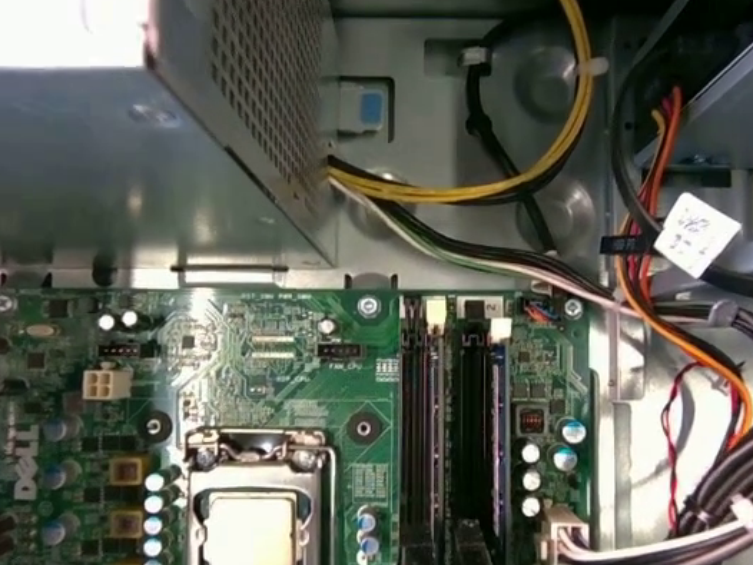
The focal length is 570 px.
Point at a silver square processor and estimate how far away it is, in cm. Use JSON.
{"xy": [249, 549], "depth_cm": 19.3}
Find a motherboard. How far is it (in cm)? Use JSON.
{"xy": [176, 457], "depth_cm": 19.9}
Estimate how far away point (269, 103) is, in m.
0.116
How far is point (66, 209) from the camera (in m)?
0.128
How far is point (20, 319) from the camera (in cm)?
20.4
